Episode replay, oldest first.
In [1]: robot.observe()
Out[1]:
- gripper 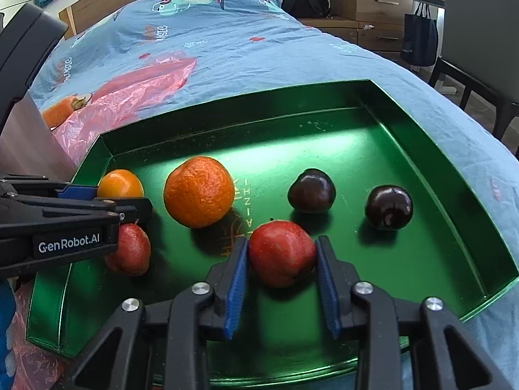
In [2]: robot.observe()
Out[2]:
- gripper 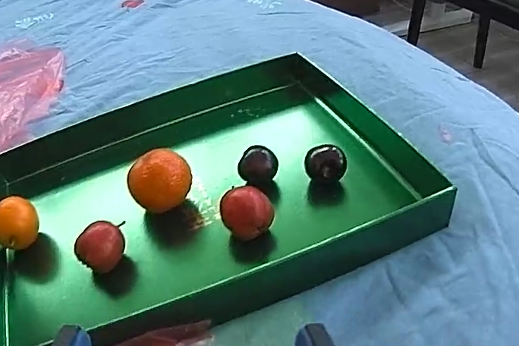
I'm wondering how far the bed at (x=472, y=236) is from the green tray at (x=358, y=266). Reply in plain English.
The distance of the green tray at (x=358, y=266) from the bed at (x=472, y=236) is about 7.8 centimeters.
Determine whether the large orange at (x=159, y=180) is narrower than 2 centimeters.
Nope.
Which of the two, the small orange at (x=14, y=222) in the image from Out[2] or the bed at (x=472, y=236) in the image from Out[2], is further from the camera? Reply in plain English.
Depth comparison of the small orange at (x=14, y=222) in the image from Out[2] and the bed at (x=472, y=236) in the image from Out[2]: the farther is the small orange.
